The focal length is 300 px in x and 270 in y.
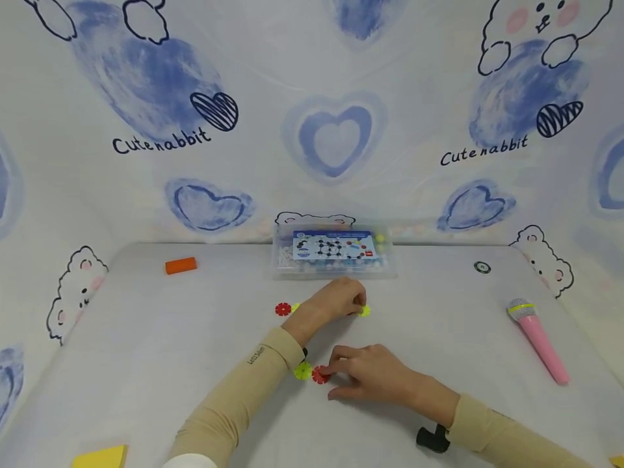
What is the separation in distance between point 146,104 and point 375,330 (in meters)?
0.58

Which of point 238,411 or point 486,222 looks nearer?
point 238,411

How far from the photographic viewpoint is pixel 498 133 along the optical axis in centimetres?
57.5

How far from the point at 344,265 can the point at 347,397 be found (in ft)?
0.97

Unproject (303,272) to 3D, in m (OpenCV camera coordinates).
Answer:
(-0.018, 0.097, 0.683)

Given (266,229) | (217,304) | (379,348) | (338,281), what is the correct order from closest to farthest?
(379,348), (338,281), (217,304), (266,229)

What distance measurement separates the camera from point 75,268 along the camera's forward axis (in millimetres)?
594

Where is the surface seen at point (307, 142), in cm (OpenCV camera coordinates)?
(-0.7, -16.9, 50.2)

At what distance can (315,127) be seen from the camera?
48.9 centimetres

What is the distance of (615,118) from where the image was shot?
19.78 inches

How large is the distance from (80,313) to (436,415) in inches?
25.58

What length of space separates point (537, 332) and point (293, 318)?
1.559 ft

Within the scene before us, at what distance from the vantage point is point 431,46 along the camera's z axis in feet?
1.47

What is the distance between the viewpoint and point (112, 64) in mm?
420

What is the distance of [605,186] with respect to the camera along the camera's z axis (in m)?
0.53

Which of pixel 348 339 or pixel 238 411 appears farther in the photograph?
pixel 348 339

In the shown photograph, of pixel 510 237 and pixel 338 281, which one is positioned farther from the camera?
pixel 510 237

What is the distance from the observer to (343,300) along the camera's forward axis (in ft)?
1.74

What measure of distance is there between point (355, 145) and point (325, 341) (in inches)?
15.91

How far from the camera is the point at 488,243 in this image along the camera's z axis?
795mm

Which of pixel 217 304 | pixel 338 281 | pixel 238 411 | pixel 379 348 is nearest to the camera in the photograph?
pixel 238 411

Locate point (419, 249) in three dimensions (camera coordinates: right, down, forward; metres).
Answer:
(0.274, 0.043, 0.750)

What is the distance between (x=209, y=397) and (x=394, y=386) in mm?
244
